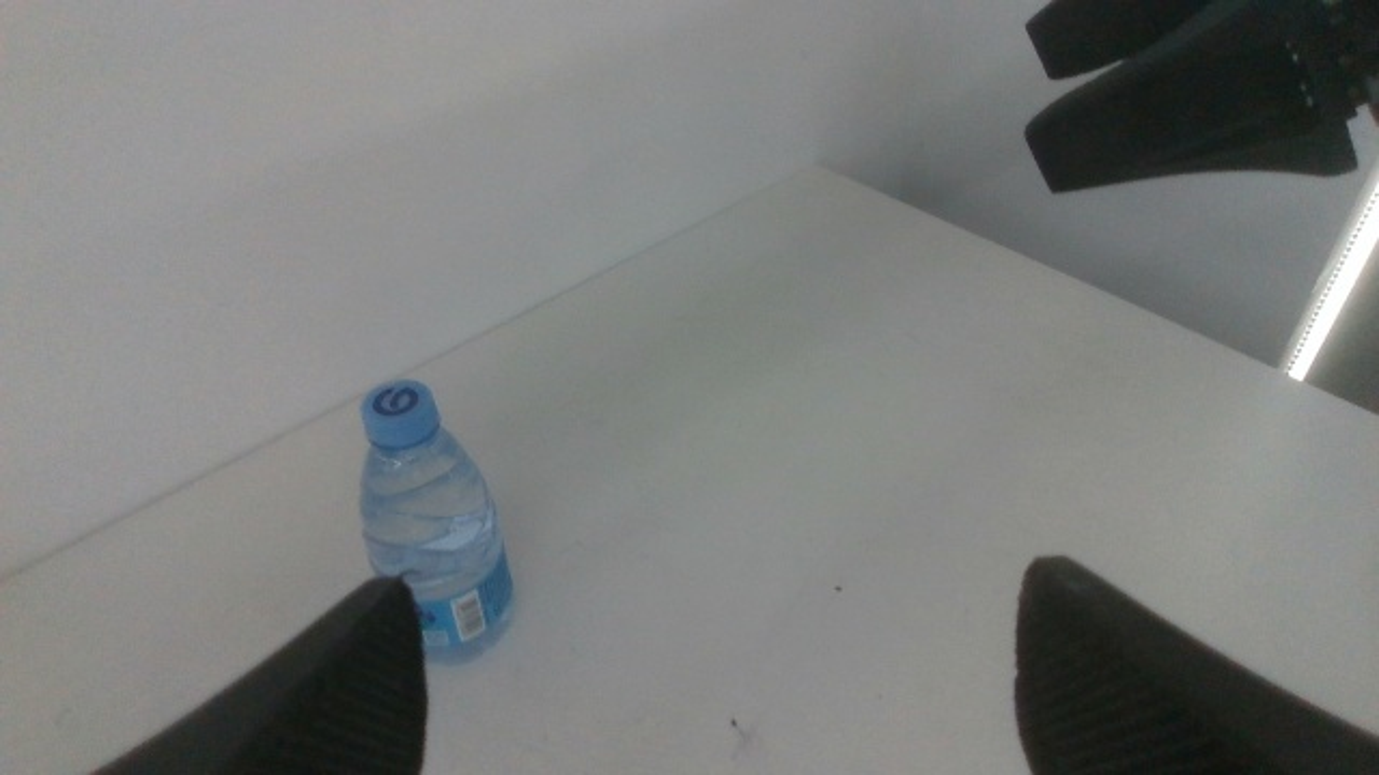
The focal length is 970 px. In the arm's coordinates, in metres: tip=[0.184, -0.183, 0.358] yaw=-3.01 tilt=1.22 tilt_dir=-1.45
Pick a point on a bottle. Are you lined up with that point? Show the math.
Bottle: at (434, 539)
Going straight down, the gripper lands: below the picture
Error right in the picture: about -0.118 m
Error up in the picture: about 0.229 m
Picture right, in the arm's axes = (cos(yaw), sin(yaw)) = (cos(-3.01), sin(-3.01)) = (-0.991, -0.131)
Picture up, in the arm's axes = (-sin(yaw), cos(yaw)) = (0.131, -0.991)
Move = error right * picture right + error up * picture up = -0.118 * (-0.991, -0.131) + 0.229 * (0.131, -0.991) = (0.147, -0.211) m
Goal = tip + move = (0.184, -0.183) + (0.147, -0.211) = (0.331, -0.394) m
Distance to move = sqrt(0.147^2 + (-0.211)^2) = 0.257 m
Lined up (within 0.02 m)? 0.257 >= 0.02, so no
